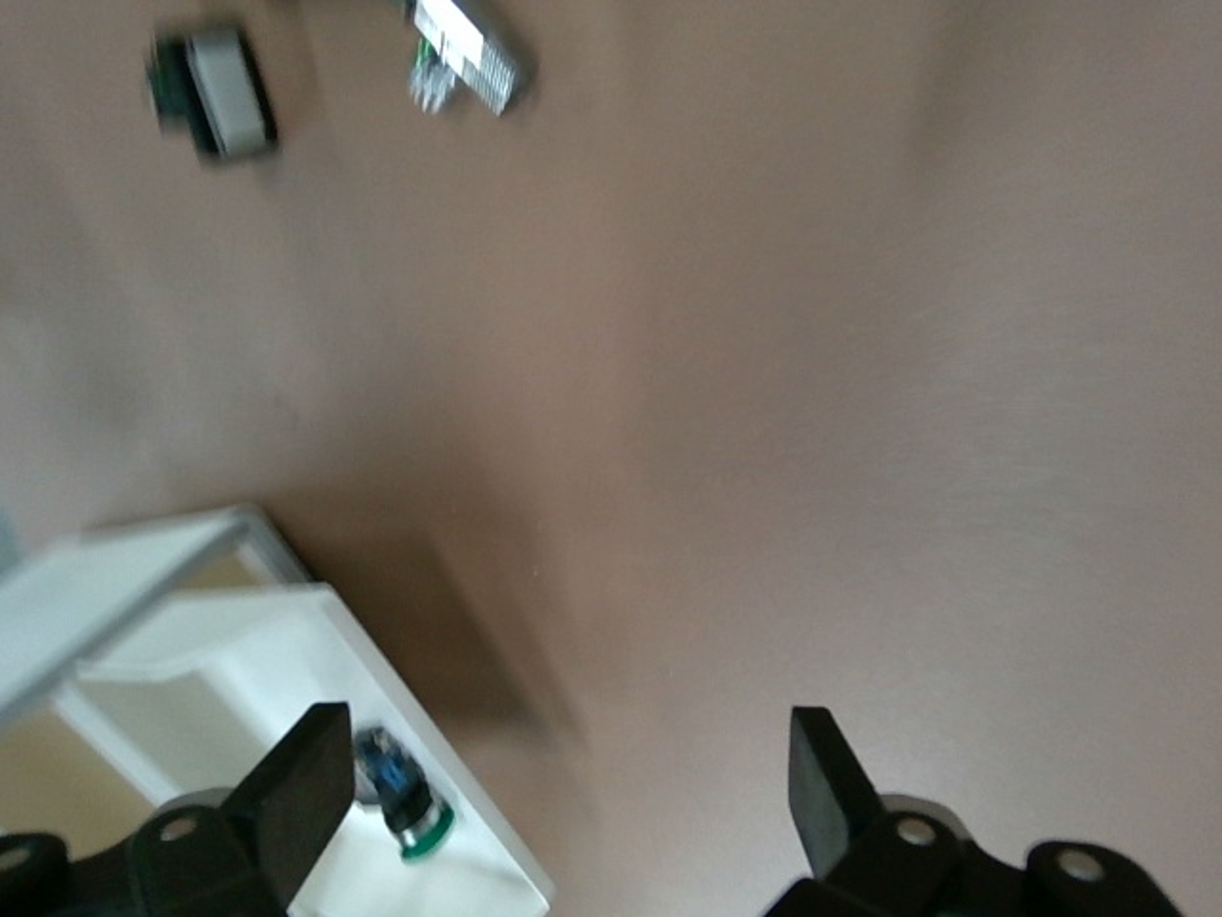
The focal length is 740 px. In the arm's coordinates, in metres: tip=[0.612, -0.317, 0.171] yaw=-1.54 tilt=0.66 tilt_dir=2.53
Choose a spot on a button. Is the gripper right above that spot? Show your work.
Button: pixel (398, 799)
Going straight down, the gripper lands at: (772, 397)
Offset right in the picture ≈ -0.170 m
Offset up in the picture ≈ -0.253 m
Picture right, in the arm's axes = (cos(yaw), sin(yaw)) = (cos(-1.54), sin(-1.54)) = (0.031, -1.000)
Picture up, in the arm's axes = (-sin(yaw), cos(yaw)) = (1.000, 0.031)
Move = offset right × picture right + offset up × picture up = -0.170 × (0.031, -1.000) + (-0.253) × (1.000, 0.031) = (-0.258, 0.162) m
Target = tip + move = (0.612, -0.317) + (-0.258, 0.162) = (0.354, -0.155) m
Distance to move = √((-0.258)² + 0.162²) = 0.305 m
Lined up (within 0.02 m)? 0.305 ≥ 0.02, so no
